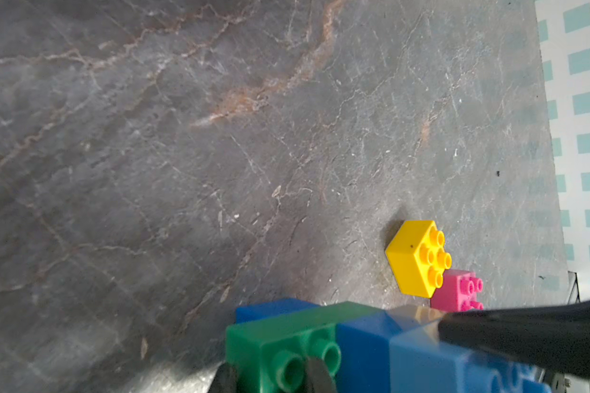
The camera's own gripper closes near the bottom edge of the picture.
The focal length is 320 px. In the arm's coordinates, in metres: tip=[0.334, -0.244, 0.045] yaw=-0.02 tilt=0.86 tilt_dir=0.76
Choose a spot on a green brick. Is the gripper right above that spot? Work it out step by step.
Green brick: at (270, 346)
Where the gripper would land: (266, 384)
Error right in the picture: about -0.002 m
Error up in the picture: about 0.013 m
Picture right, in the arm's axes = (cos(yaw), sin(yaw)) = (cos(-0.02), sin(-0.02)) = (1.000, -0.020)
Picture up, in the arm's axes = (-sin(yaw), cos(yaw)) = (0.020, 1.000)
Move = error right * picture right + error up * picture up = -0.002 * (1.000, -0.020) + 0.013 * (0.020, 1.000) = (-0.002, 0.013) m
Target = tip + move = (0.334, -0.244) + (-0.002, 0.013) = (0.332, -0.231) m
Length of the move = sqrt((-0.002)^2 + 0.013^2) = 0.013 m
Lined up (within 0.02 m)? 0.013 < 0.02, so yes
